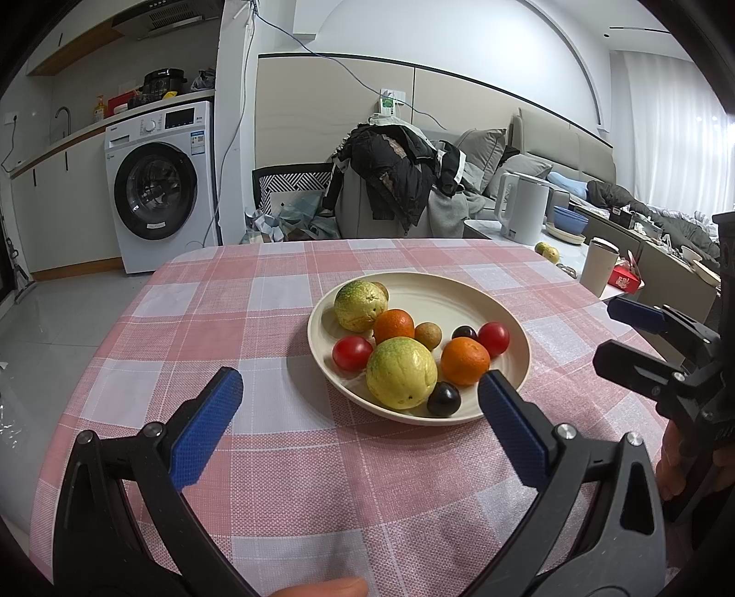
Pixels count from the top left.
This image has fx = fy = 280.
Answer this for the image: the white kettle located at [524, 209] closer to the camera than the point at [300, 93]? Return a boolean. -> True
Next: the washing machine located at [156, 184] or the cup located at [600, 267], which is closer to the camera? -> The cup.
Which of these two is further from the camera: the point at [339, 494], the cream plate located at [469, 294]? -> The cream plate located at [469, 294].
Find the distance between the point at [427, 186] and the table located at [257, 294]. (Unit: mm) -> 1036 mm.
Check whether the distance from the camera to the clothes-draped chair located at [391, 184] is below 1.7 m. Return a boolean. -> True
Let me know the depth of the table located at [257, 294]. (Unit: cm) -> 32.1 cm.
